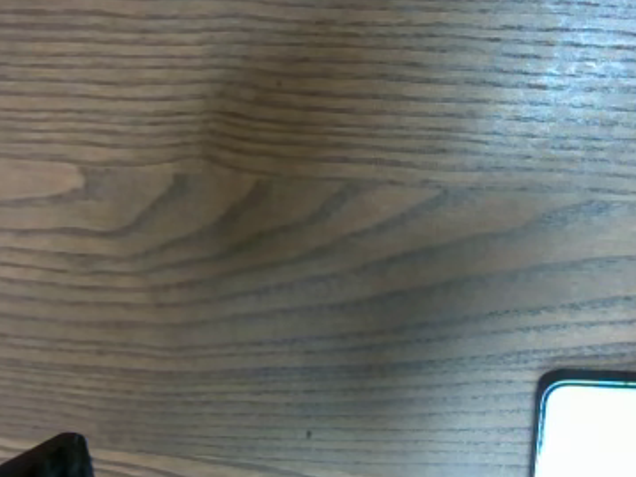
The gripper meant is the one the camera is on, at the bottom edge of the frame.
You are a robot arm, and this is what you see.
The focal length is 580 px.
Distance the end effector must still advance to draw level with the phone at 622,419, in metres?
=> About 0.094 m, forward only.
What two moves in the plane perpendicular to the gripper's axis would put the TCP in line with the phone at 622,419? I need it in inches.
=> Go 3.6 in right and 2.9 in down.
